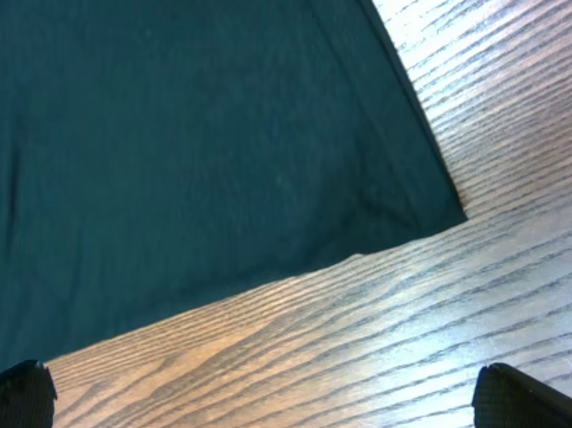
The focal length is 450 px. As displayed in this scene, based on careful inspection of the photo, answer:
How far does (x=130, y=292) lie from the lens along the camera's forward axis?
26.8 cm

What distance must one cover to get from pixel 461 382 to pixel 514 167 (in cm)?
10.3

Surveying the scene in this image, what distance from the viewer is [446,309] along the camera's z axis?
0.207 m

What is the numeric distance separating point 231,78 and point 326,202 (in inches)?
2.86

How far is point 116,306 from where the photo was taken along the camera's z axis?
275 millimetres

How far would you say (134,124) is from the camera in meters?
0.235

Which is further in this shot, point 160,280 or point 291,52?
point 160,280

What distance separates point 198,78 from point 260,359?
153mm

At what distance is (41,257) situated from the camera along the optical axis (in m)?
0.287

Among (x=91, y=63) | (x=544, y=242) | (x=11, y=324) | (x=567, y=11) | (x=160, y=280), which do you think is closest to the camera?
(x=567, y=11)

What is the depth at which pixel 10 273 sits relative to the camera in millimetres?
300

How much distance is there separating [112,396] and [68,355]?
42 millimetres

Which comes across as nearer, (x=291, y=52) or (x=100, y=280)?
(x=291, y=52)

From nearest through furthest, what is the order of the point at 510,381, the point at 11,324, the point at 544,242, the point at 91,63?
the point at 510,381 < the point at 544,242 < the point at 91,63 < the point at 11,324

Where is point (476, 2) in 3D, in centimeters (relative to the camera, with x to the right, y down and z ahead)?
(7.1, -7.9, 17.2)

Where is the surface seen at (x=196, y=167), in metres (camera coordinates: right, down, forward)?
(-0.046, -0.024, 0.230)

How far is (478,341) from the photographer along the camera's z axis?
20.6 centimetres

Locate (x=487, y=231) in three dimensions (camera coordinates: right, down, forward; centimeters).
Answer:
(8.4, 0.7, 19.2)

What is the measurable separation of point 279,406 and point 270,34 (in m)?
0.197

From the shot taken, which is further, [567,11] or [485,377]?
[567,11]

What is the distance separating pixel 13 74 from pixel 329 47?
0.187 meters

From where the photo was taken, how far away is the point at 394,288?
8.38 inches

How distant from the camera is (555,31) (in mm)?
166
